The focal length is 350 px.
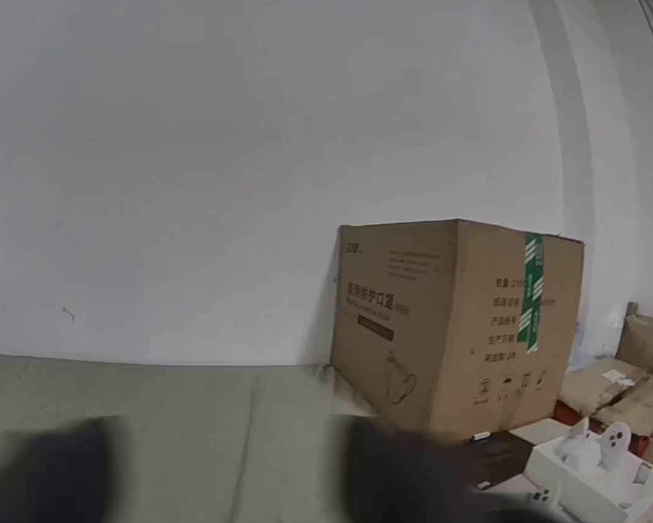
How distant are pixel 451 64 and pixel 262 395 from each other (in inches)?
59.27

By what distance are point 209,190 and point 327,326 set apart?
613 mm

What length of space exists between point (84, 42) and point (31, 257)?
2.562ft

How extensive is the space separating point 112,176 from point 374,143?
91.3cm

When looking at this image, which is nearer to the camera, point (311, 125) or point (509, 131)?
point (311, 125)

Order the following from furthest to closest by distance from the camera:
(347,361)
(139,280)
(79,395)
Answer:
(347,361) → (139,280) → (79,395)

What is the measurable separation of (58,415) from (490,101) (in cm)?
196.7

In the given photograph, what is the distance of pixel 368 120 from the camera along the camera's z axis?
1.236 metres

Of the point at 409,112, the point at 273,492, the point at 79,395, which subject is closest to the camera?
the point at 273,492

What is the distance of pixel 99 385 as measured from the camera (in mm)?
766

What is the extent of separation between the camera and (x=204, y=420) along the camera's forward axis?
0.712 m

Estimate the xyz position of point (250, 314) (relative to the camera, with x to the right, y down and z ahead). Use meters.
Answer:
(-0.247, 0.177, 1.130)

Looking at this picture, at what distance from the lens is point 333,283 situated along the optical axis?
1232 millimetres

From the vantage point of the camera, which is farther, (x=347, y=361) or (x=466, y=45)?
(x=466, y=45)

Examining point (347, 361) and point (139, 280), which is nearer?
point (139, 280)

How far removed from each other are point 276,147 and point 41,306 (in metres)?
0.954

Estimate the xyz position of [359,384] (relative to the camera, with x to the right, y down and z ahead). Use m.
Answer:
(0.110, 0.363, 1.019)

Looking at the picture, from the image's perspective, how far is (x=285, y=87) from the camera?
44.05 inches

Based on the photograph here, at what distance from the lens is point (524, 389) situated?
79.3cm

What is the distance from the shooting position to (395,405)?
82.6 cm

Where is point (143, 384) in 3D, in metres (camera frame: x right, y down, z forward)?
(-0.494, 0.348, 0.837)

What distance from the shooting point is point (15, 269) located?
818mm

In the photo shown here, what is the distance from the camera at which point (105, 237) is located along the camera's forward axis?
36.88 inches
